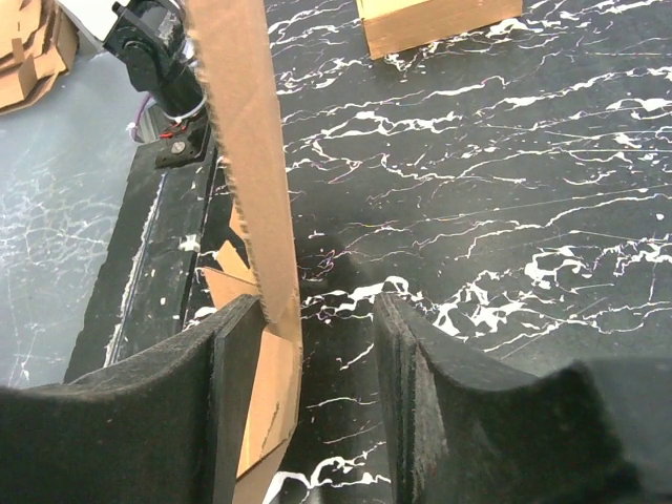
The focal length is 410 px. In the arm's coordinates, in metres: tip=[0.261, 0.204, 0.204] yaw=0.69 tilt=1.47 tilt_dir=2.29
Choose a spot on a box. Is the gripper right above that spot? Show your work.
Box: at (397, 25)
Going straight down, the gripper lands at: (391, 415)
Offset right in the picture ≈ 0.054 m
Offset up in the picture ≈ 0.419 m
Picture right, in the arm's axes = (cos(yaw), sin(yaw)) = (cos(0.69), sin(0.69)) = (0.771, 0.637)
Picture up, in the arm's axes = (-sin(yaw), cos(yaw)) = (-0.637, 0.771)
Move = offset right × picture right + offset up × picture up = 0.054 × (0.771, 0.637) + 0.419 × (-0.637, 0.771) = (-0.225, 0.357) m
Target = tip + move = (0.261, 0.204) + (-0.225, 0.357) = (0.036, 0.561) m
Length of the move = √((-0.225)² + 0.357²) = 0.422 m
Lined up (within 0.02 m)? 0.422 ≥ 0.02, so no
